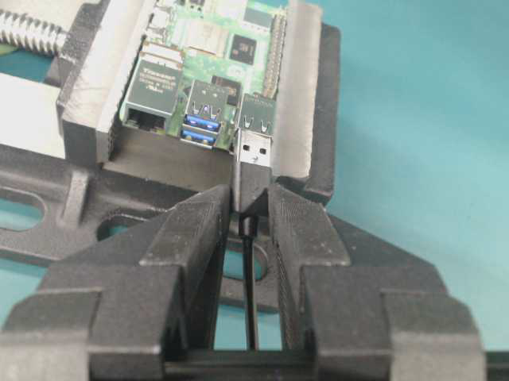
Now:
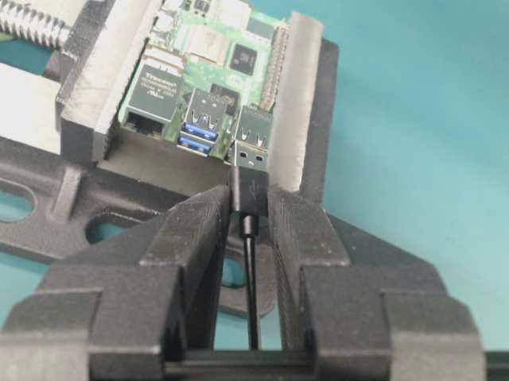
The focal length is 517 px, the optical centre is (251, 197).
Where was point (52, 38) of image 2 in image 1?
[50, 44]
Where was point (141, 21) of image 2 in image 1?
[136, 20]
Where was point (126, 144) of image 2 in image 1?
[129, 142]
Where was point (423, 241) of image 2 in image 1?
[442, 222]
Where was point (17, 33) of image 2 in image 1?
[15, 42]
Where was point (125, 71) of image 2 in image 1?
[124, 69]
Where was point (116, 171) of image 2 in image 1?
[122, 172]
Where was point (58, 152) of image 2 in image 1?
[63, 156]
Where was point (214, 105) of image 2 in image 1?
[214, 95]
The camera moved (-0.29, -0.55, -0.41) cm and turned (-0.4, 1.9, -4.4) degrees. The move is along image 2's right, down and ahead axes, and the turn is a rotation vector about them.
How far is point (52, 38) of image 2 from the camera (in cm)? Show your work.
Match in image 1: (50, 44)
Lens distortion: small
Corrected for the turn = (50, 44) rotated by (0.4, -1.9, 4.4) degrees = (42, 22)
Parallax in y = 22 - 38 = -16 px
Pixels from centre = 22 - 197 = -175 px
Depth = (focal length * move down - pixels from centre * move ahead) / parallax = (517 * (-0.55) - (-175) * (-0.41)) / (-16) = (-284.35 - 71.75) / (-16) = -356.1 / (-16) = 22.3 cm
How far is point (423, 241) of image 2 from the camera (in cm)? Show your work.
Match in image 1: (442, 222)
Lens distortion: small
Corrected for the turn = (442, 222) rotated by (0.4, -1.9, 4.4) degrees = (420, 232)
Parallax in y = 232 - 241 = -9 px, too small to triangulate
Depth by eye ~ 29.6 cm
